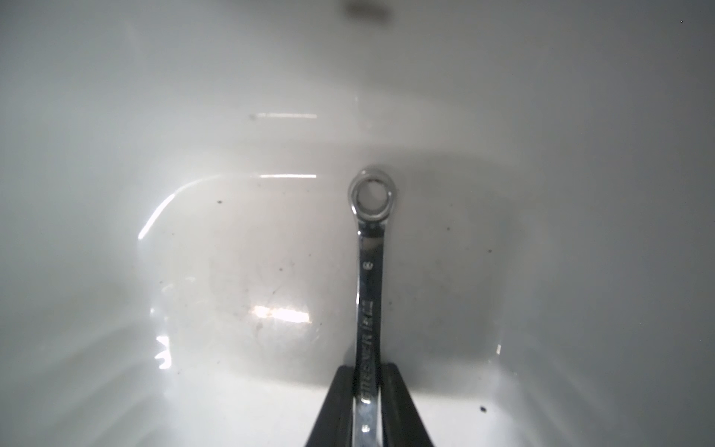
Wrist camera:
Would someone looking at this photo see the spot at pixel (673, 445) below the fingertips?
Yes.

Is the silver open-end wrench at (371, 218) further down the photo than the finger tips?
No.

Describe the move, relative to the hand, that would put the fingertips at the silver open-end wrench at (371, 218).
I'd say 3 millimetres to the right, 54 millimetres up and 12 millimetres forward.

